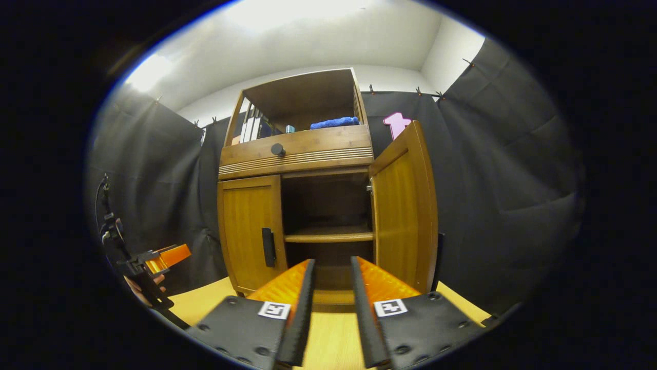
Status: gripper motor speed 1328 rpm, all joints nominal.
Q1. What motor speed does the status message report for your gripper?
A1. 1328 rpm

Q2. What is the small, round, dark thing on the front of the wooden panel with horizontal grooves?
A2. It is a knob for pulling the drawer open.

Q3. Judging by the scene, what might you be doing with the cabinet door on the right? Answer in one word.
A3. Opening

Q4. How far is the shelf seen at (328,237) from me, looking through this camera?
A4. 50.7cm

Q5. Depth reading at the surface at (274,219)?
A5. 49.1cm

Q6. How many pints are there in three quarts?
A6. Six pints

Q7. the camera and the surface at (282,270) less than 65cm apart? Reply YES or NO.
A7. YES

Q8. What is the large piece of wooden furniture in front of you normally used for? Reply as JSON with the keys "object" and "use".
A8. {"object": "wooden cabinet", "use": "storing things"}

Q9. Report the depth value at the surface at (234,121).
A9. 63.2cm

